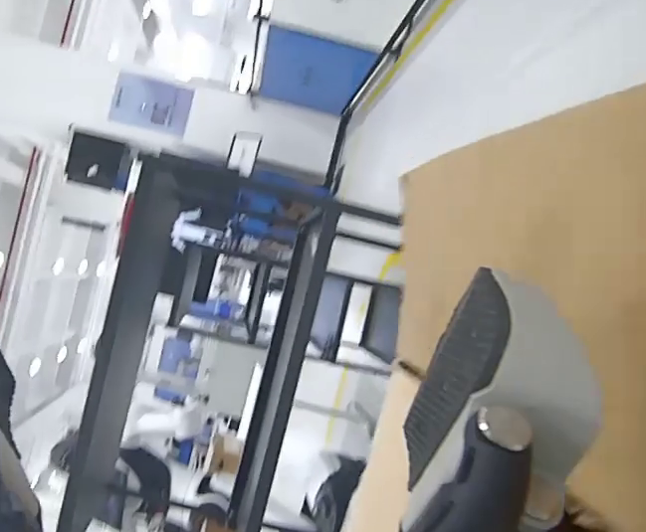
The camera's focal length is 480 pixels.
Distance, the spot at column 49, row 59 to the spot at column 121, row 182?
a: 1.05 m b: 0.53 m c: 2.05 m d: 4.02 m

a

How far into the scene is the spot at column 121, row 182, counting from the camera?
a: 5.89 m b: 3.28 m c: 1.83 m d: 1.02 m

b

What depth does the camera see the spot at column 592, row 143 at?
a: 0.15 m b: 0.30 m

a

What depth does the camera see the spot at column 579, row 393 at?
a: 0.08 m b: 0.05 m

a

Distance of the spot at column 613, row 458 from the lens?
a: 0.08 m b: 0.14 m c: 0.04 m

b

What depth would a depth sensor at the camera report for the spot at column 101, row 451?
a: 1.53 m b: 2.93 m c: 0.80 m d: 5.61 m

c

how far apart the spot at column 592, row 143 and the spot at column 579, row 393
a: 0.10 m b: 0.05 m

a

